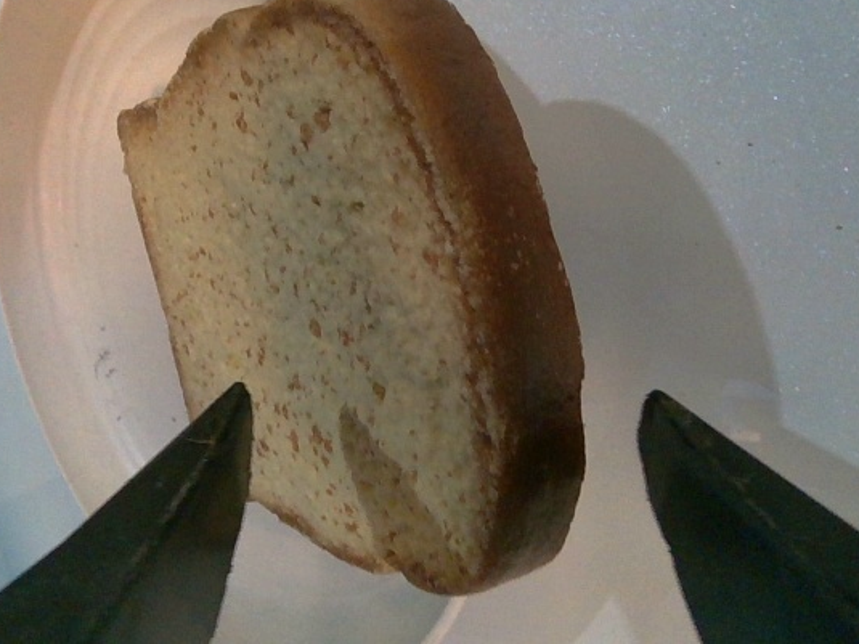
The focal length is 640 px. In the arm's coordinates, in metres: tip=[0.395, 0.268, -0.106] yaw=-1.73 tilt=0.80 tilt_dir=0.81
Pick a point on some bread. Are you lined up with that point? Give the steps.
Bread: pixel (341, 203)
Where the gripper would land if it went straight down: (438, 408)
Gap right in the image ≈ -0.012 m
Gap up in the image ≈ 0.031 m
Image right, in the arm's axes = (cos(yaw), sin(yaw)) = (cos(-1.73), sin(-1.73)) = (-0.159, -0.987)
Image up, in the arm's axes = (-sin(yaw), cos(yaw)) = (0.987, -0.159)
Move = gap right × image right + gap up × image up = -0.012 × (-0.159, -0.987) + 0.031 × (0.987, -0.159) = (0.033, 0.007) m
New position = tip + move = (0.395, 0.268) + (0.033, 0.007) = (0.428, 0.275) m
Length of the move = √(0.033² + 0.007²) = 0.034 m
Lined up (within 0.02 m)? 0.034 ≥ 0.02, so no
